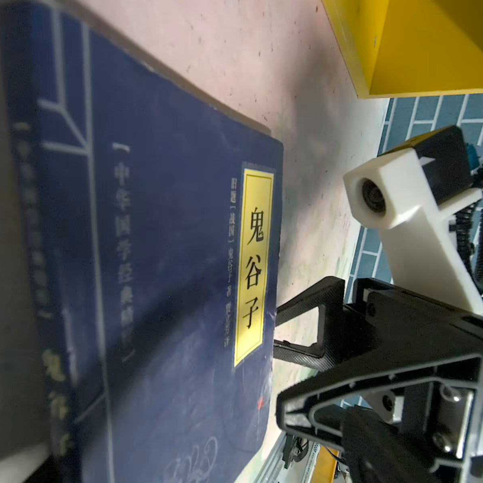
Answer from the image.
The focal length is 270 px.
**Question:** Is 5 centimetres more than the distance from the fingertips to the navy book? Write 1 for yes and 0 for no.
**Answer:** 0

